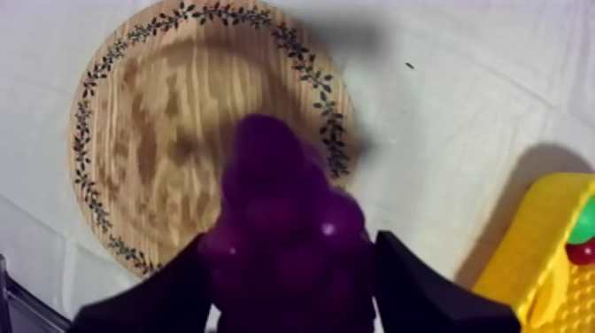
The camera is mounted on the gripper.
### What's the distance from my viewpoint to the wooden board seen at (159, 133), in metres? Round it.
About 0.32 m.

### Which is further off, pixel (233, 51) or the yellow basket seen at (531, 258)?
Pixel (233, 51), it's more distant.

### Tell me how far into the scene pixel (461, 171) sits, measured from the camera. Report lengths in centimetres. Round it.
Close to 32 cm.

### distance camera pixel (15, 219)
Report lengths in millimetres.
Pixel (15, 219) sits about 337 mm away.

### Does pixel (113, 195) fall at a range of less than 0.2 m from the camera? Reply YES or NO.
NO.

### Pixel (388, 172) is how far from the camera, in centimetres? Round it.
Approximately 32 cm.

